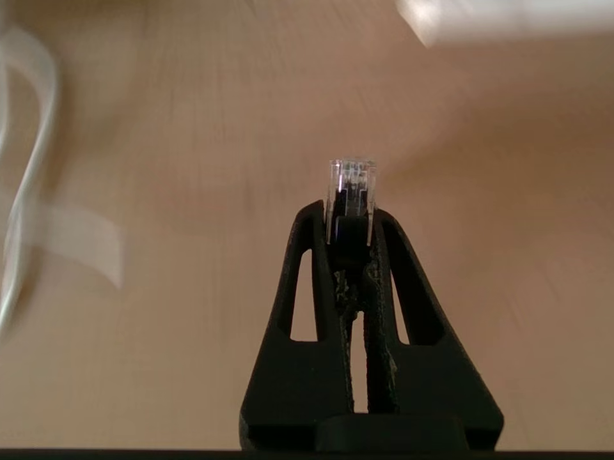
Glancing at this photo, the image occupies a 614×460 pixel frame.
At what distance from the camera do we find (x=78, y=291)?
0.468 feet

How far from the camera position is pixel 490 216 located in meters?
0.16

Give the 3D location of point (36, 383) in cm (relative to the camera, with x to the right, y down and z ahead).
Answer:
(-9.6, 5.5, 14.6)

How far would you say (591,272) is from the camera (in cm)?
17.7

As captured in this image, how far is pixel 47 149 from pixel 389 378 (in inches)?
4.94

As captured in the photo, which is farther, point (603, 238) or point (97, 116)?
point (603, 238)

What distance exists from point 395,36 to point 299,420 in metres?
0.13

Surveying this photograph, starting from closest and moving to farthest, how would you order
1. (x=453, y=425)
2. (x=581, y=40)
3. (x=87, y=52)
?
(x=453, y=425) < (x=87, y=52) < (x=581, y=40)

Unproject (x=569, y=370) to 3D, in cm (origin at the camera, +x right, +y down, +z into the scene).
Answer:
(10.9, 5.8, 16.9)

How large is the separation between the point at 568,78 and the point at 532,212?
0.05 m

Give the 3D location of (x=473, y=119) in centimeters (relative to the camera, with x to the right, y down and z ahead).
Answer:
(6.2, -4.1, 15.5)

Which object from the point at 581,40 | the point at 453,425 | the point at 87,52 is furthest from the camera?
the point at 581,40

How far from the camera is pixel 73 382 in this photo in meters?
0.15

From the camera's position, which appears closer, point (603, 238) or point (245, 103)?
point (245, 103)

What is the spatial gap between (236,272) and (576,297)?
0.14m

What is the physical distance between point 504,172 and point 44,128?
16.4 centimetres

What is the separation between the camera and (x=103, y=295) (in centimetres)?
14.4

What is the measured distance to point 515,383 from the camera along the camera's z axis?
6.56 inches

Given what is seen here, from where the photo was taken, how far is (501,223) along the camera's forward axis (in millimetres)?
166

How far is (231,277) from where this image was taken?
5.87 inches

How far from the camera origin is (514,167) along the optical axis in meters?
0.16

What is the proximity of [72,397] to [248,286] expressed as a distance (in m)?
0.08
